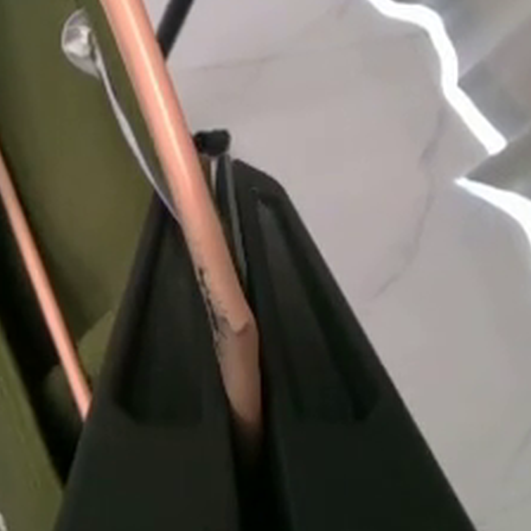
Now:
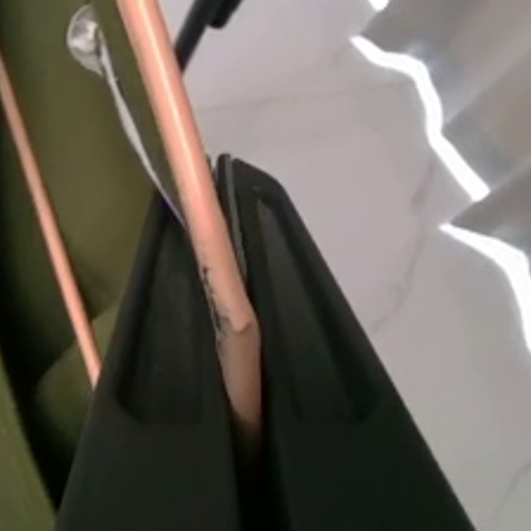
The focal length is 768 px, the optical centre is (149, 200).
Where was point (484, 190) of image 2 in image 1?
[501, 143]
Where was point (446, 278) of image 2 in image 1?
[459, 234]
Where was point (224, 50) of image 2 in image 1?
[221, 8]
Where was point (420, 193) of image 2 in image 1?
[430, 149]
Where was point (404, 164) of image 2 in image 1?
[414, 118]
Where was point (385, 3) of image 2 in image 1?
out of view
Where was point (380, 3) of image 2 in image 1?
out of view
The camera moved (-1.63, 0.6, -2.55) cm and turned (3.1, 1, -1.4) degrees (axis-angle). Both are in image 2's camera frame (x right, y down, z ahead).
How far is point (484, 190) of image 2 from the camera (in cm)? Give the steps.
Same point in image 1: (501, 143)
Lens distortion: small
Without the rotation = (501, 143) rotated by (-3.1, -1, 1.4) degrees = (485, 193)
Parallax in y = 193 − 190 = 3 px, too small to triangulate
Estimated depth ≈ 133.4 cm
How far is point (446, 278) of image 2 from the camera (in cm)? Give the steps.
Same point in image 1: (459, 234)
Lens distortion: small
Without the rotation = (459, 234) rotated by (-3.1, -1, 1.4) degrees = (443, 283)
Parallax in y = 283 − 278 = 5 px, too small to triangulate
Estimated depth ≈ 130.4 cm
